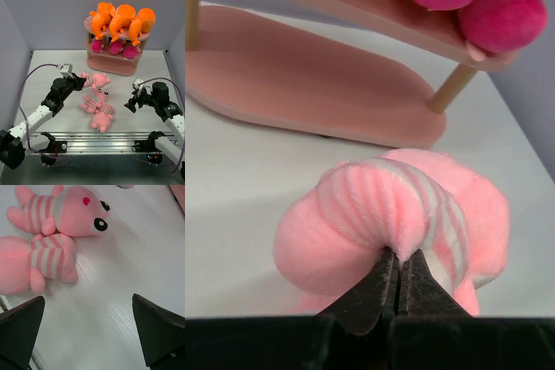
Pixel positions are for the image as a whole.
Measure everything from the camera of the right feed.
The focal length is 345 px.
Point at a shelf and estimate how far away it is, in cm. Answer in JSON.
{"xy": [302, 88], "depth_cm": 44.7}
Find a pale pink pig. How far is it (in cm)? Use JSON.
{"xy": [390, 215], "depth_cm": 13.1}
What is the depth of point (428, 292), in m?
0.09
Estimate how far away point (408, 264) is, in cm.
11.8
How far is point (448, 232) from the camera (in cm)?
15.9
